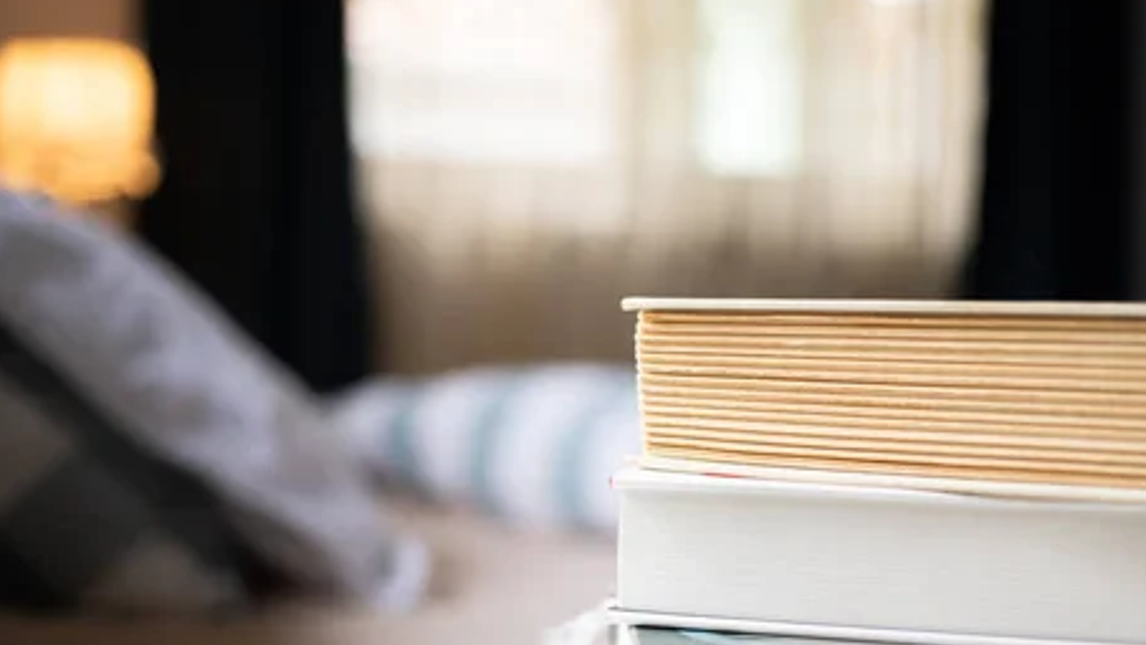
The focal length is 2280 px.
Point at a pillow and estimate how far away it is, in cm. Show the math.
Pixel: (502, 438)
Opposite edges: (337, 426), (638, 448)
Size in the image = √((638 − 337)² + (448 − 426)²) = 302 px
Real size ≈ 34.5 cm
Depth = focal length × real size ÷ size in the image = 2280 × 34.5 ÷ 302 = 260.5 cm
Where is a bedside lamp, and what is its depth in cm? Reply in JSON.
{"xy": [72, 120], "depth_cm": 338.4}
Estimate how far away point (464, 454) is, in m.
2.626
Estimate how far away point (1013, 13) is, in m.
4.050
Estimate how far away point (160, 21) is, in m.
3.624
